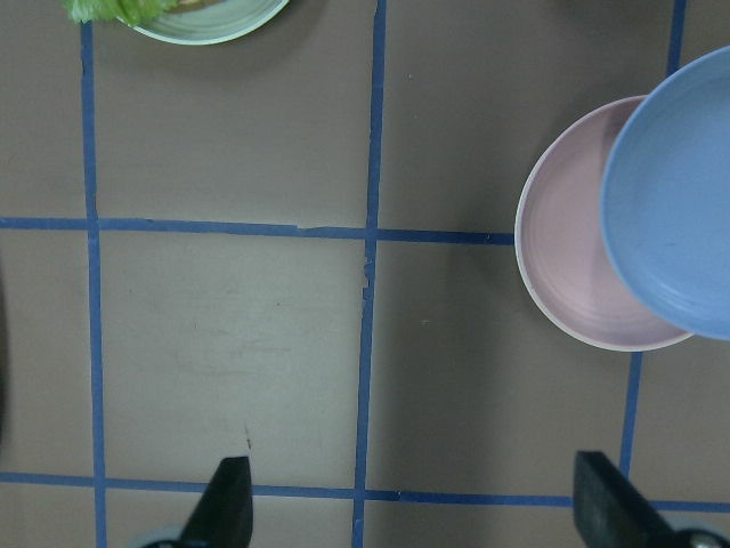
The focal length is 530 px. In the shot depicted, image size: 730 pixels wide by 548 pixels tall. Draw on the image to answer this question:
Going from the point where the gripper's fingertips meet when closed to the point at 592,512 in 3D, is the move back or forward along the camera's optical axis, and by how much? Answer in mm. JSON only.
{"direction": "back", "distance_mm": 26}

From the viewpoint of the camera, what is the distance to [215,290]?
46.6cm

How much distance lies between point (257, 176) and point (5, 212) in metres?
0.223

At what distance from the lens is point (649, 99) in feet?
1.255

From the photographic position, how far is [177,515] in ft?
1.631

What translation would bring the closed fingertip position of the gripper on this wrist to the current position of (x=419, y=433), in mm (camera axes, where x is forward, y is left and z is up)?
(323, -34, -86)

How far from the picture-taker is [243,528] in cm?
13.8

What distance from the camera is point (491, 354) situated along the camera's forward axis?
1.549 ft

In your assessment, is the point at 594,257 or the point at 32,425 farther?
the point at 32,425

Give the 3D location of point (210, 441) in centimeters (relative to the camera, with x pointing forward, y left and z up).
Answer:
(48.7, 14.5, -15.2)

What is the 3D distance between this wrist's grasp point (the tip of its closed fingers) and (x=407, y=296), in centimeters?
30.9

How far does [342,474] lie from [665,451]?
296mm

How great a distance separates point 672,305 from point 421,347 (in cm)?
21.1

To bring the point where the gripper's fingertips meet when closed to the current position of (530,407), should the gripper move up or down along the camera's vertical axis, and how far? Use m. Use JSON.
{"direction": "down", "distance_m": 0.061}

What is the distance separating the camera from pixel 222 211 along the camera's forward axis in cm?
45.7

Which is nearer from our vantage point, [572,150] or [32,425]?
[572,150]

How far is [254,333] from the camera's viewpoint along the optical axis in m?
0.472

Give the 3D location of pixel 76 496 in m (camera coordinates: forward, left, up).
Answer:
(0.496, 0.274, -0.207)

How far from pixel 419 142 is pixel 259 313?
203 mm

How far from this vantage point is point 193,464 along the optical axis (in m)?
0.490

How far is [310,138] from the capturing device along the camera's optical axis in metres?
0.447

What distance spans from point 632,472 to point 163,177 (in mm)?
496

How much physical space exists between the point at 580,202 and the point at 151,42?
0.381m

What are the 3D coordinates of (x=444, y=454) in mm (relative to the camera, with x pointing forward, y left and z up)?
(486, -70, -164)
